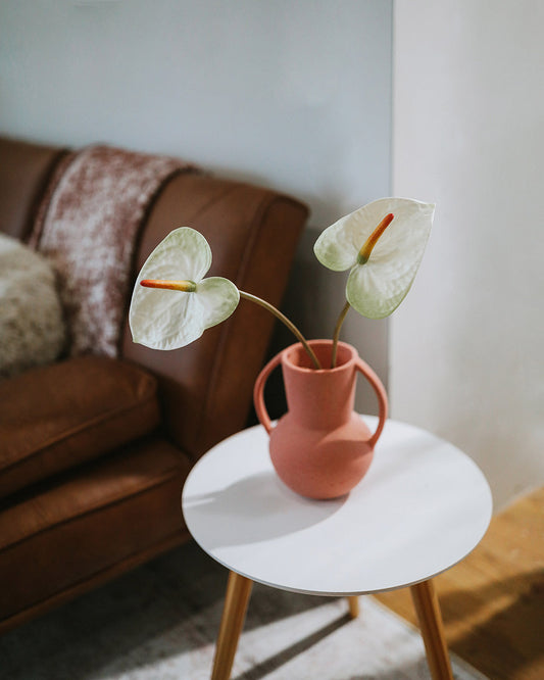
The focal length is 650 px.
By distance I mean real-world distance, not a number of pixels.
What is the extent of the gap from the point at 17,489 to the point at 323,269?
0.73 meters

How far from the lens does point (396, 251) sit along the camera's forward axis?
0.77m

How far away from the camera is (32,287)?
145 centimetres

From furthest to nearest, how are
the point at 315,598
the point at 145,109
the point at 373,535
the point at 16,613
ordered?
the point at 145,109
the point at 315,598
the point at 16,613
the point at 373,535

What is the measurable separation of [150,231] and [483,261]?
687mm

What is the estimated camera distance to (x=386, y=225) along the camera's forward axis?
2.45ft

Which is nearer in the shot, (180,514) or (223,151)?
(180,514)

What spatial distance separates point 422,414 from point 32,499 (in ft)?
2.55

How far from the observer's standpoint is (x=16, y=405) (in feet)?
3.89

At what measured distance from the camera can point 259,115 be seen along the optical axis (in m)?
1.39

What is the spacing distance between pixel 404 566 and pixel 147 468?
575mm

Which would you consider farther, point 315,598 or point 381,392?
point 315,598

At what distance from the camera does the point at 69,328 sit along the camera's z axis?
1519mm

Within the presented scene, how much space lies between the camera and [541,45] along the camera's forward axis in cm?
117

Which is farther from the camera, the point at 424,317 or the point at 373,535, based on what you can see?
the point at 424,317

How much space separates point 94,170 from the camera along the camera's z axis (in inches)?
61.4

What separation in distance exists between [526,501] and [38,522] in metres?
1.12

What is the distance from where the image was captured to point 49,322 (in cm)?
146

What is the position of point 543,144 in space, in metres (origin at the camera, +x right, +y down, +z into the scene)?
(0.52, -0.37, 1.24)

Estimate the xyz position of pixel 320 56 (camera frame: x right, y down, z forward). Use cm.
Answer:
(9, -52, 120)

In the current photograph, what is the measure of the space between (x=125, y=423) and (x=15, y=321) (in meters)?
0.38

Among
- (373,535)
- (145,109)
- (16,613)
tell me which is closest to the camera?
(373,535)

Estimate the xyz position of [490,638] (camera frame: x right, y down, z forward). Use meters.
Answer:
(0.41, 0.56, 1.22)
